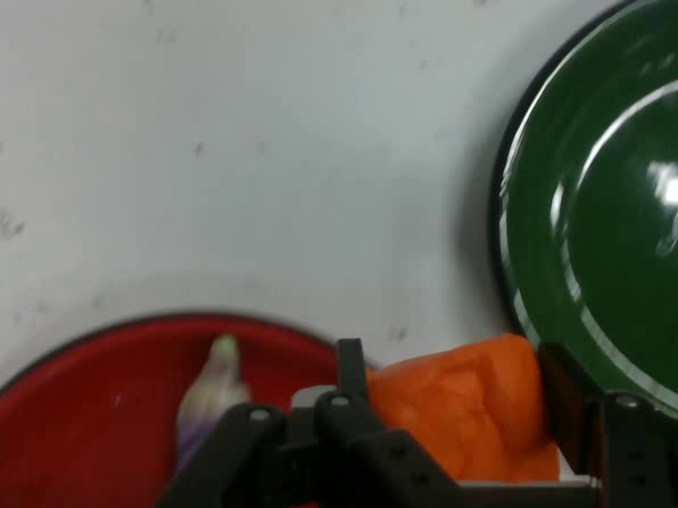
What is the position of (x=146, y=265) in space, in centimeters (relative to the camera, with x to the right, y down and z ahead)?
(-8.9, 0.5, 31.7)

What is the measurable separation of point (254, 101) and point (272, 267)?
0.080 meters

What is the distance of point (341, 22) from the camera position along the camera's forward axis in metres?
0.325

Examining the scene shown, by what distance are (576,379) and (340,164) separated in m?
0.186

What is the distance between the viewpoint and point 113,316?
31.5cm

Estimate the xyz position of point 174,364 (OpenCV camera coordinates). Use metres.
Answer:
(-0.070, 0.047, 0.293)

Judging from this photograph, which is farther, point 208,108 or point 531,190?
point 208,108

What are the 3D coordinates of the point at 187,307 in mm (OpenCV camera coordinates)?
(-69, 24, 312)

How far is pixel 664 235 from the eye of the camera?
0.293m

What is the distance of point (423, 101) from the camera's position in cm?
31.6

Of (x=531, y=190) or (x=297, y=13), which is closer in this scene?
(x=531, y=190)

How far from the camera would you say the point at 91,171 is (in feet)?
1.070

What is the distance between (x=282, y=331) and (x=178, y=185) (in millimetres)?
95

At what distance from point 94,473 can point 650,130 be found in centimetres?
28.2

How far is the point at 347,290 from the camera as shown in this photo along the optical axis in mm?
307

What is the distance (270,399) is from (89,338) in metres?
0.079

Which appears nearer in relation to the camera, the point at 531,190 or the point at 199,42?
the point at 531,190

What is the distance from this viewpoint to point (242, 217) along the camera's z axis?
0.316 meters

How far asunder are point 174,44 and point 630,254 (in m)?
0.229

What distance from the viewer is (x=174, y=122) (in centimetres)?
32.6

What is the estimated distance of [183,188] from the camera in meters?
0.321
